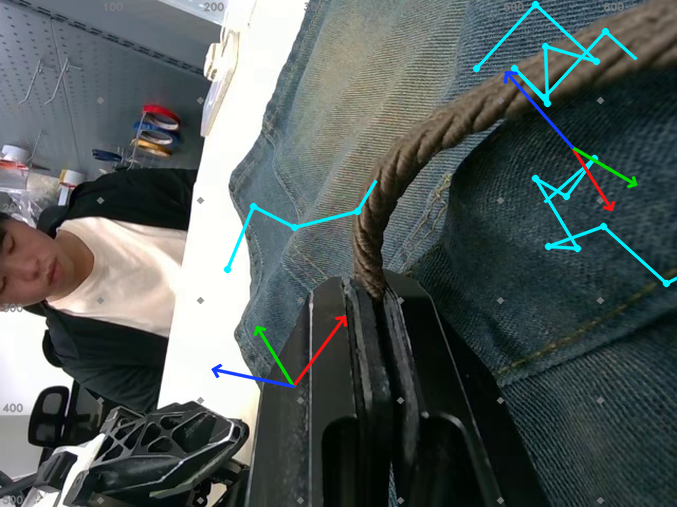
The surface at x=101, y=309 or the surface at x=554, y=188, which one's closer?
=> the surface at x=554, y=188
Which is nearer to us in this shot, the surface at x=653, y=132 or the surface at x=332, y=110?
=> the surface at x=653, y=132
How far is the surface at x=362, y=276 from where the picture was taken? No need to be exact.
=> 0.08 metres
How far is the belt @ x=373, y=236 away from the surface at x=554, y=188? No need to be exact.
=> 0.03 metres
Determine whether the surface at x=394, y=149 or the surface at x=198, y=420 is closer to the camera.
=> the surface at x=394, y=149
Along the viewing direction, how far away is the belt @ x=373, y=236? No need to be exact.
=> 0.08 metres
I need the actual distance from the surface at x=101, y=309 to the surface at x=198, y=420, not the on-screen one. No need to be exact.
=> 0.85 metres
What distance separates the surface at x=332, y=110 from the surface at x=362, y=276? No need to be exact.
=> 0.17 metres
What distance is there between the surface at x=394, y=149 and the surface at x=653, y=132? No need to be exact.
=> 0.04 metres
